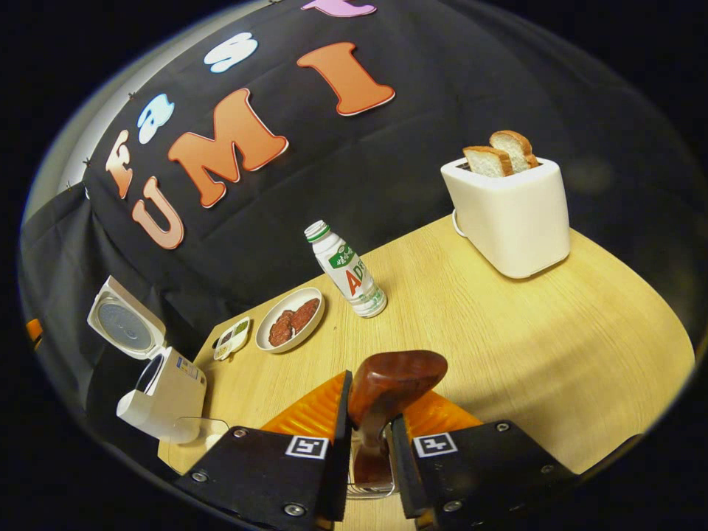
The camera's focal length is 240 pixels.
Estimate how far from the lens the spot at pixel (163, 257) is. 789 millimetres from the camera.
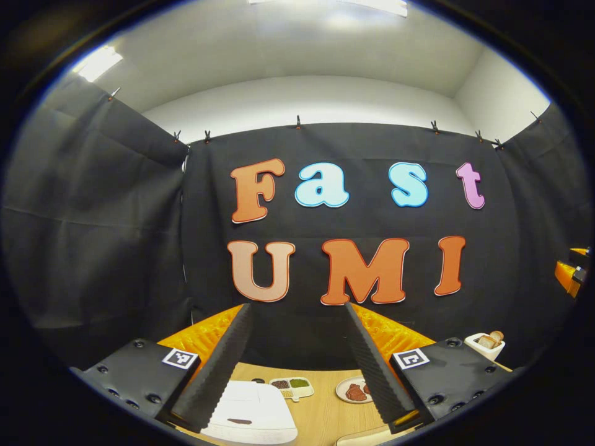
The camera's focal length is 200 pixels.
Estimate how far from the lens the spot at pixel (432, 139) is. 774 millimetres from the camera.
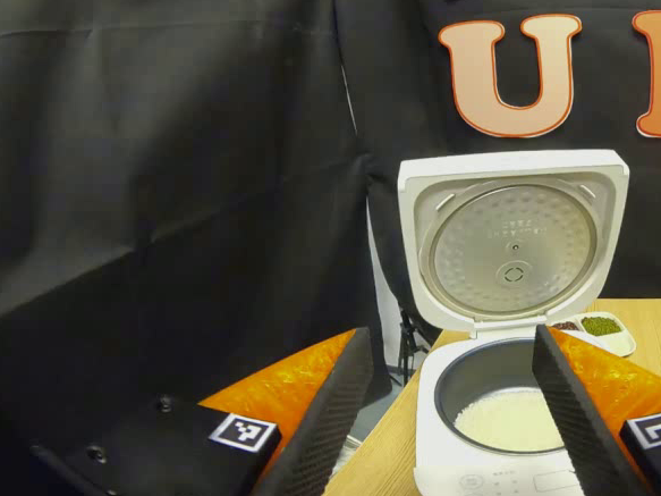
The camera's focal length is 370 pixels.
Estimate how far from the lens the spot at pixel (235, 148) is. 660 millimetres from the camera.
